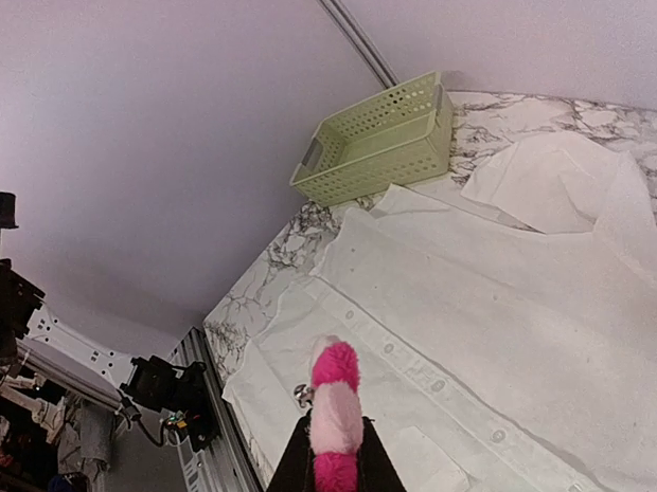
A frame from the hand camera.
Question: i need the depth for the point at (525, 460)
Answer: Along the camera's viewing axis, the point at (525, 460) is 8.9 in out.

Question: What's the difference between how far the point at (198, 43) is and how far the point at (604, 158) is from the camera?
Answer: The point at (198, 43) is farther from the camera than the point at (604, 158) by 10.2 in.

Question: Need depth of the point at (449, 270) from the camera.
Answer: Measured from the camera, the point at (449, 270) is 16.3 in away.

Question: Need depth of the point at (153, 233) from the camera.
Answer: From the lens, the point at (153, 233) is about 26.4 in away.

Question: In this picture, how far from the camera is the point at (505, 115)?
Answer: The point at (505, 115) sits 20.4 in from the camera.

